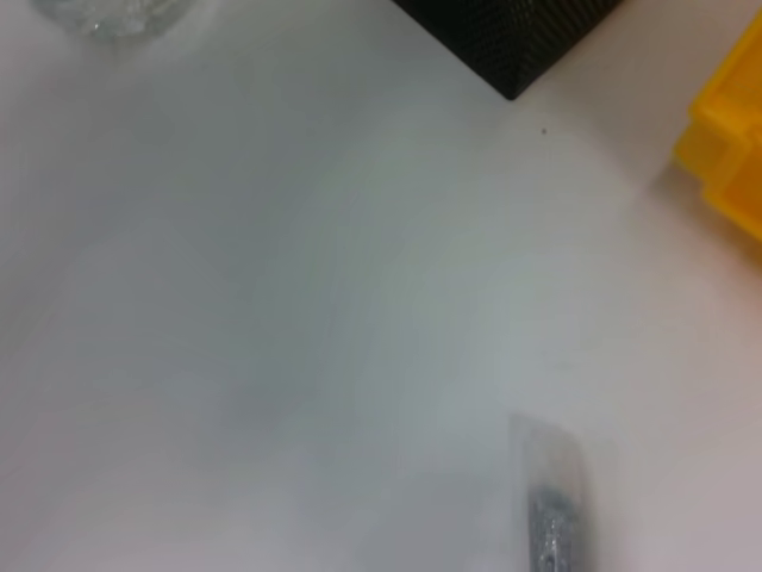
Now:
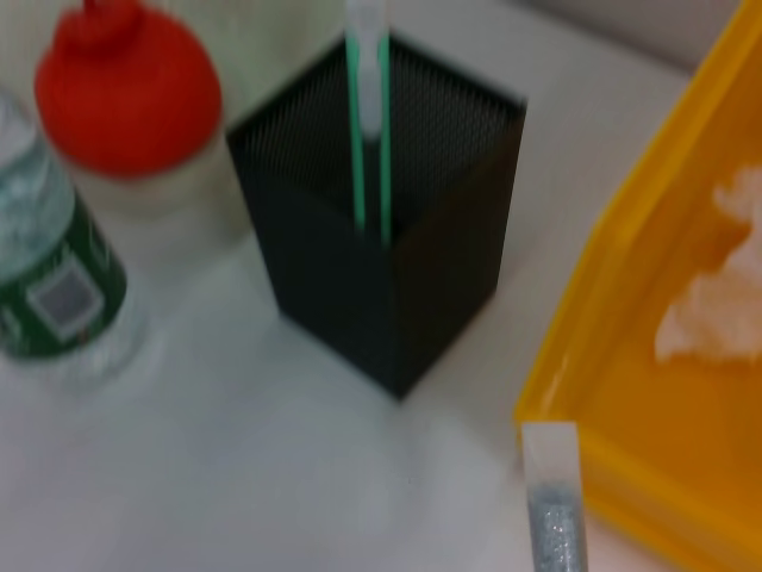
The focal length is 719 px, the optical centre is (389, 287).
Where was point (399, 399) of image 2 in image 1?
[511, 103]
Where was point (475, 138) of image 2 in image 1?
out of view
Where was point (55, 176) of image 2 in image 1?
out of view
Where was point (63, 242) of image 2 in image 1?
out of view
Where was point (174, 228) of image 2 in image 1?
out of view
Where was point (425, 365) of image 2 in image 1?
[554, 58]
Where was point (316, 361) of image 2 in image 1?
[409, 42]
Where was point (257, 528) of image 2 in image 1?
[326, 232]
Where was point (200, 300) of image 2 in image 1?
out of view
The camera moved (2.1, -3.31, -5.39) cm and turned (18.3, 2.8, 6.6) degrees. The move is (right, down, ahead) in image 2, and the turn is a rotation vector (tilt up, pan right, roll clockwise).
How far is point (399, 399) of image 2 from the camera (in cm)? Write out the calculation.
In image 1: (511, 103)
Lens distortion: small
Corrected for the turn = (511, 103) rotated by (-18.3, -2.8, -6.6) degrees = (464, 326)
Disparity in y = 326 − 399 = -73 px
Pixels from centre = 326 − 287 = 39 px
Depth = (focal length × move down − pixels from centre × move ahead) / disparity = (719 × (-3.31) − 39 × (-5.39)) / (-73) = (-2379.89 − (-210.21)) / (-73) = -2169.68 / (-73) = 29.7 cm
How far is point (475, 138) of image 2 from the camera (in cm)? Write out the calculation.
In image 1: out of view, so can't triangulate
Depth by eye ≈ 26.2 cm
